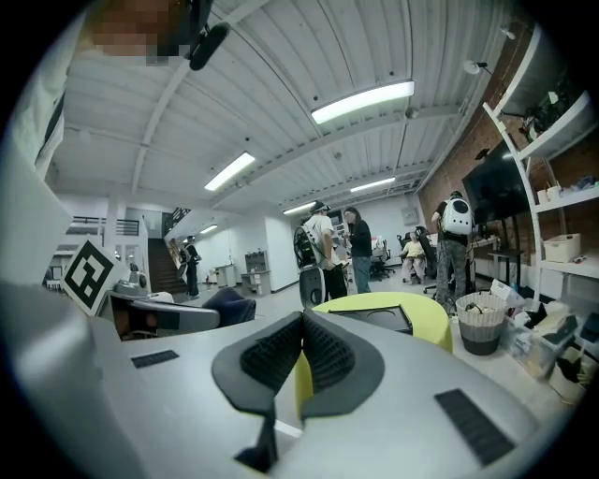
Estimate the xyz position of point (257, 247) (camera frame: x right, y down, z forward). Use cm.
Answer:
(-145.6, 15.2, 439.2)

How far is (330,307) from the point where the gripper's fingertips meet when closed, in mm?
711

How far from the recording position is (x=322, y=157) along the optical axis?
9.079ft

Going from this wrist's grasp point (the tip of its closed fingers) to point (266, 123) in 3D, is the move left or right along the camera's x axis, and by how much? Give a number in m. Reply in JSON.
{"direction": "left", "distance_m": 0.545}

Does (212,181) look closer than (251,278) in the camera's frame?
Yes

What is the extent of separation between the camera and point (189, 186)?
105.06 inches

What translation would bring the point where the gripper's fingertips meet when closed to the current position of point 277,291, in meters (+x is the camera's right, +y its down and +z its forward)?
(-0.795, 1.466, 4.115)

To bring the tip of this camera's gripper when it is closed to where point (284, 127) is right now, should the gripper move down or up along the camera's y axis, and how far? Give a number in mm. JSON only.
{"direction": "up", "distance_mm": 1864}

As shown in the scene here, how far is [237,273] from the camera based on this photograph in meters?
4.75

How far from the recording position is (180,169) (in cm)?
205.4

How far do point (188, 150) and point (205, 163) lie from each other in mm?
446

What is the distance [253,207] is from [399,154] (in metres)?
4.50

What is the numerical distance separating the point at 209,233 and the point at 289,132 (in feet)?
17.26

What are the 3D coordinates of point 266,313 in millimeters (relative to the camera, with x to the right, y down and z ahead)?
(-746, 1437, 2621)

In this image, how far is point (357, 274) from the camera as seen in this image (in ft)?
6.23

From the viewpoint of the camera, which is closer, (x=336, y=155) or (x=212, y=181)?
(x=212, y=181)

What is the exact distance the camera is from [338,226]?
16.787ft

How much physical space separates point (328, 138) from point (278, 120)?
0.91 meters

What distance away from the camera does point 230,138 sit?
1.81m

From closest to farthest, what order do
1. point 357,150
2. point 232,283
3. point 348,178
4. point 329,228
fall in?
point 329,228, point 357,150, point 348,178, point 232,283

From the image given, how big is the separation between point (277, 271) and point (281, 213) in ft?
6.88

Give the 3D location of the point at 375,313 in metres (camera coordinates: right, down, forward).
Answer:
(0.231, 0.227, 0.393)

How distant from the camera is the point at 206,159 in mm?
2068

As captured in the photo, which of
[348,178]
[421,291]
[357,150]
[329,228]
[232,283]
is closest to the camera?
[329,228]

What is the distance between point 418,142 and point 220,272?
6.97 meters

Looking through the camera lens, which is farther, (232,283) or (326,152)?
(232,283)

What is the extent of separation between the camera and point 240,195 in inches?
148.17
